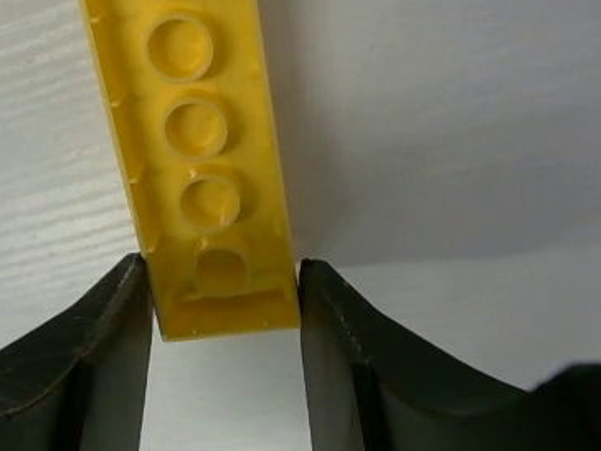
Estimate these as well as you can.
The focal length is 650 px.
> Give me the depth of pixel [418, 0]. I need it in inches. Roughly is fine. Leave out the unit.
5
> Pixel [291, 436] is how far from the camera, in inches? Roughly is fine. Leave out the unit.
7
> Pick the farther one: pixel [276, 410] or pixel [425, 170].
pixel [276, 410]
